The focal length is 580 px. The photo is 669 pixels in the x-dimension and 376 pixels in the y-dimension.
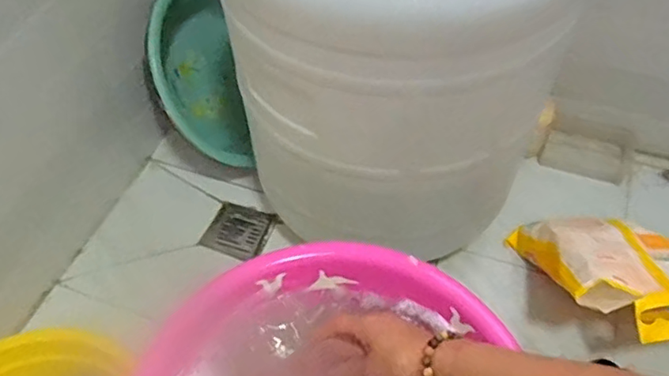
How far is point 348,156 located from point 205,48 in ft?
1.775

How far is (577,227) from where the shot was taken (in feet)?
2.857

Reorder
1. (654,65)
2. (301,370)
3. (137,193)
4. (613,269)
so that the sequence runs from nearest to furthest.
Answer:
(301,370)
(613,269)
(654,65)
(137,193)

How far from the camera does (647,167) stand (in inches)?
42.86

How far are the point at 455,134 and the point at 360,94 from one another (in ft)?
0.444

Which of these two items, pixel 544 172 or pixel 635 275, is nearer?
pixel 635 275

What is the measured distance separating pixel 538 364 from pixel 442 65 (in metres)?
0.313

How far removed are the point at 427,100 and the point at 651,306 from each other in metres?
0.397

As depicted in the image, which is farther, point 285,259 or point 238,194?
point 238,194

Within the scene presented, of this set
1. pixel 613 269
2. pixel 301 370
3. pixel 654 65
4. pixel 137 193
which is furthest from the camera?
pixel 137 193

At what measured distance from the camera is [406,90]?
622 millimetres

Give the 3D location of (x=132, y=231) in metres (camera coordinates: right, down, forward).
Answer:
(-0.372, 0.081, 1.063)

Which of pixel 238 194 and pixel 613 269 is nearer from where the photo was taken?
pixel 613 269

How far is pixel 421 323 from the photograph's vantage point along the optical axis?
1.881 feet

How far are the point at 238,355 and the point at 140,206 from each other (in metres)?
0.607

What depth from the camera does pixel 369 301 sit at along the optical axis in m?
0.589

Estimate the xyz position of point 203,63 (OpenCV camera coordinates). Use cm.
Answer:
(-25.3, -24.1, 111.7)

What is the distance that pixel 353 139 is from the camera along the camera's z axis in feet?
2.257

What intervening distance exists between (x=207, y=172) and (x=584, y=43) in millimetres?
733

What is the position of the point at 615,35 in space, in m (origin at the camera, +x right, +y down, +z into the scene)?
(0.483, -0.263, 0.991)

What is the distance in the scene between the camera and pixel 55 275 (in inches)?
39.61

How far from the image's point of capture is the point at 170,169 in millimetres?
1131

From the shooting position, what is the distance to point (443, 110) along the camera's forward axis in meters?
0.647
